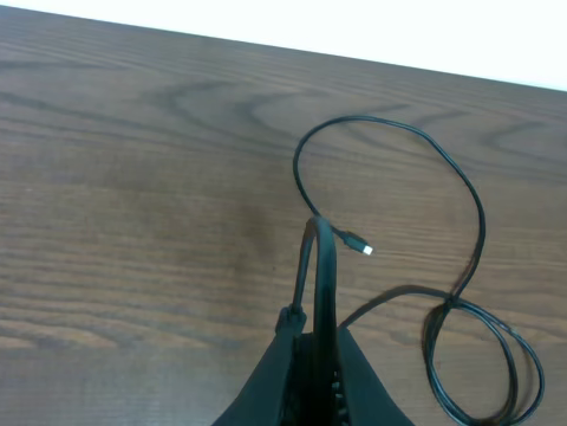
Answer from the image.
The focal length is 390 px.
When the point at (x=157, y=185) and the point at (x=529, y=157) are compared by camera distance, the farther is the point at (x=529, y=157).
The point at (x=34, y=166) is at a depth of 376mm.
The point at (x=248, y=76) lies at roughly 455mm from the camera.
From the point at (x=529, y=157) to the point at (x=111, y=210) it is 497mm.
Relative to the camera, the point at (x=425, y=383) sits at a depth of 348mm.
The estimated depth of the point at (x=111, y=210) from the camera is 370mm.
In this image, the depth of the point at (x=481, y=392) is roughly 351mm.
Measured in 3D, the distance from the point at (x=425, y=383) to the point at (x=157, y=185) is 319mm.
